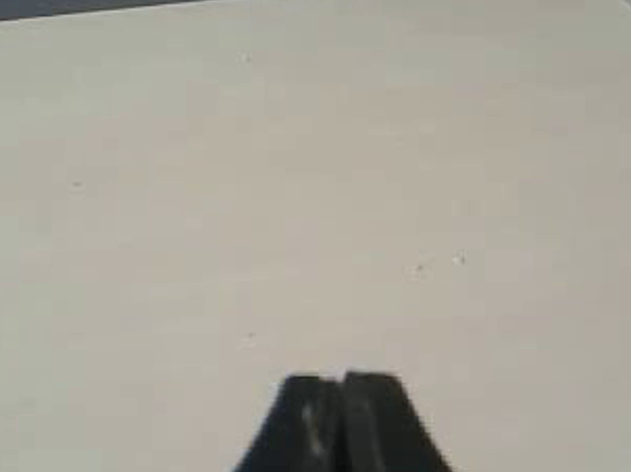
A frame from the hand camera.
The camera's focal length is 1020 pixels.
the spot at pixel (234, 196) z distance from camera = 486 mm.
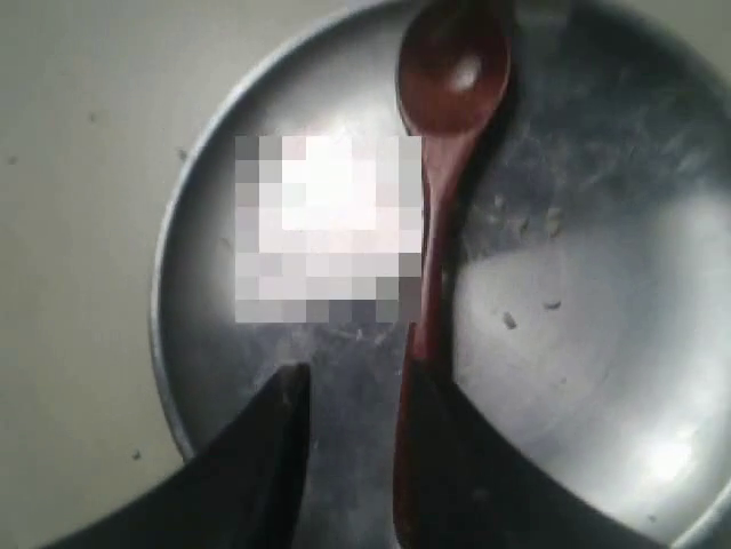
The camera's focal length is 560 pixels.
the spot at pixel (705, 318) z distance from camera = 165 mm.
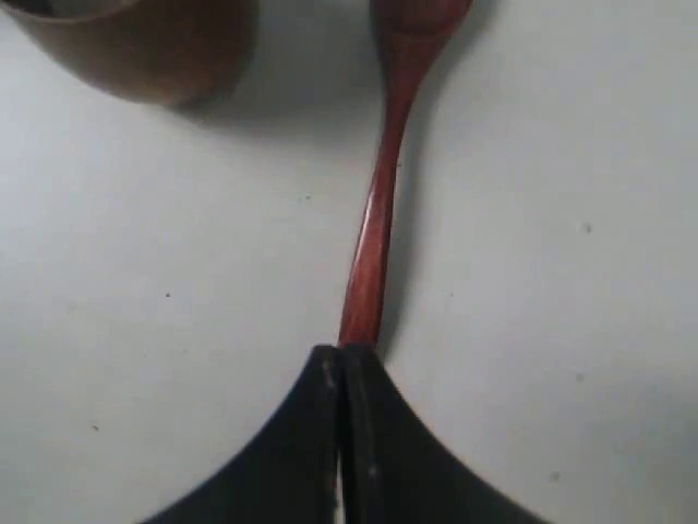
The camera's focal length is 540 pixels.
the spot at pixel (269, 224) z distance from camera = 210 mm.
